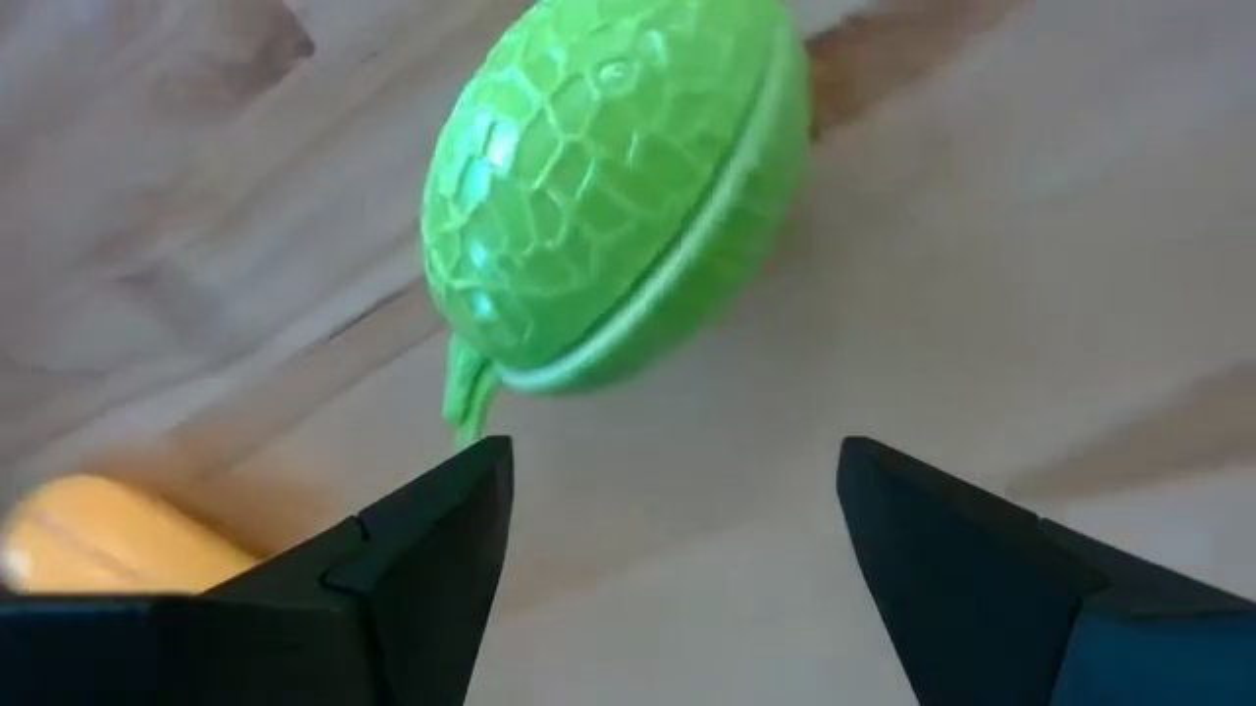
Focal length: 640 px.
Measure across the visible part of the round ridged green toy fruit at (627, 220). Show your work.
Physical size ≈ 5.0 cm
Endpoints: (422, 220), (782, 220)
Size in pixels = 782 − 422 = 360 px
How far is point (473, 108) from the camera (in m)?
0.084
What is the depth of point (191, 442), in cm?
16.0
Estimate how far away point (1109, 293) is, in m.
0.122
